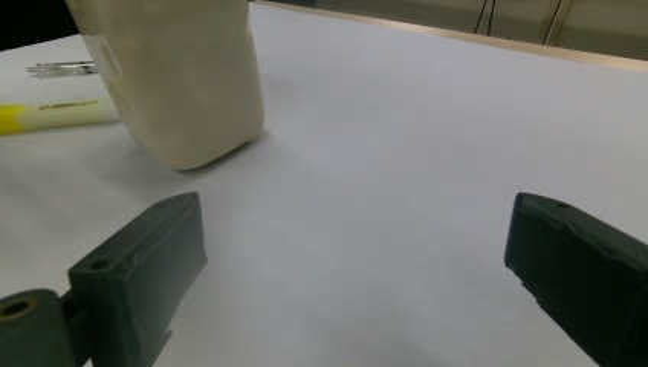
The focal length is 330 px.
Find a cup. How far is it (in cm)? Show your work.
Pixel: (184, 75)
Endpoints: (107, 87), (257, 66)
Size in the image = √((257 − 107)² + (87 − 66)²) = 151 px
True size ≈ 8.9 cm
Distance from the camera = focal length × true size ÷ size in the image = 330 × 8.9 ÷ 151 = 19.5 cm
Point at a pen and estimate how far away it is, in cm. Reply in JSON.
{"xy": [61, 69], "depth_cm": 35.2}
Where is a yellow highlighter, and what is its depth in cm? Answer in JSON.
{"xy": [52, 115], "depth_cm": 26.5}
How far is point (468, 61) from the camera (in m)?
0.340
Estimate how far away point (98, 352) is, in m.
0.063
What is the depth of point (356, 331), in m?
0.136
